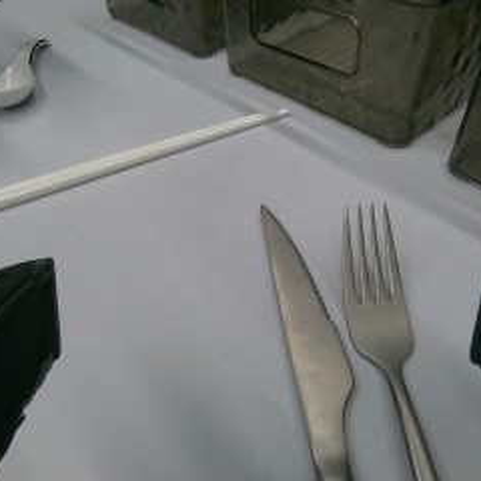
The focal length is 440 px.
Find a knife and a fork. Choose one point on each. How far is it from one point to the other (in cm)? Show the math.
Knife: pixel (315, 349), depth ~ 16.5 cm
Fork: pixel (375, 299), depth ~ 17.7 cm
Offset in the image plane ~ 3.2 cm
Depth offset = 17.7 - 16.5 = 1.2 cm
Total distance = sqrt(offset in the image plane**2 + depth offset**2) = sqrt(3.2**2 + 1.2**2) = 3.4 cm
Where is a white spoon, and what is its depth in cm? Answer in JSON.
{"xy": [9, 89], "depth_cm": 31.9}
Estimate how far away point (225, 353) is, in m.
0.170
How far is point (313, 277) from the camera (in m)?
0.189
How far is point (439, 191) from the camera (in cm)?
21.3
